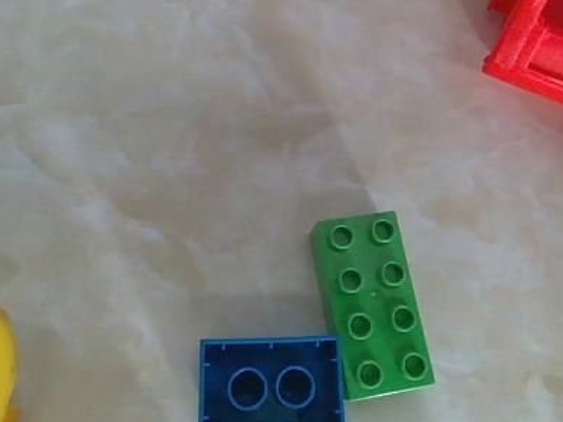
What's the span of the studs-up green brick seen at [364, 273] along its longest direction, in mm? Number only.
62
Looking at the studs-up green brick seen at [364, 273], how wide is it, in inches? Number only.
1.3
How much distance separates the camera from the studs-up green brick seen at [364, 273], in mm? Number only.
208
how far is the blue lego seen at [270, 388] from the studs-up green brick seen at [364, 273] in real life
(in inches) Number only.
2.0
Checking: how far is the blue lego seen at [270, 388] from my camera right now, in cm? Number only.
18.9
